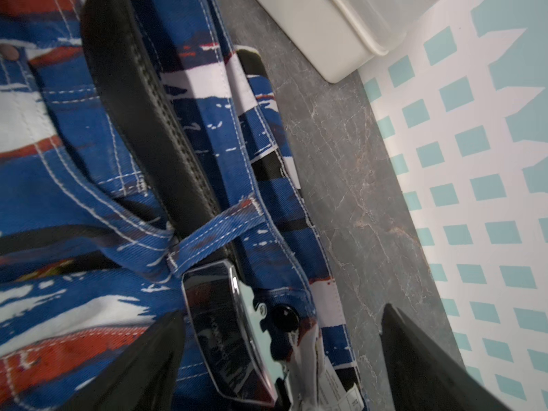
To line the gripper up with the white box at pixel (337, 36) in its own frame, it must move 12.7cm up.
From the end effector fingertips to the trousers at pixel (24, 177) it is 12.9cm.
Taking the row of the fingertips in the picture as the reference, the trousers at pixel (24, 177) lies above it.
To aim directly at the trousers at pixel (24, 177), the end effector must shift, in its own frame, up.
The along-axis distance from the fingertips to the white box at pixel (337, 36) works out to 23.8cm.
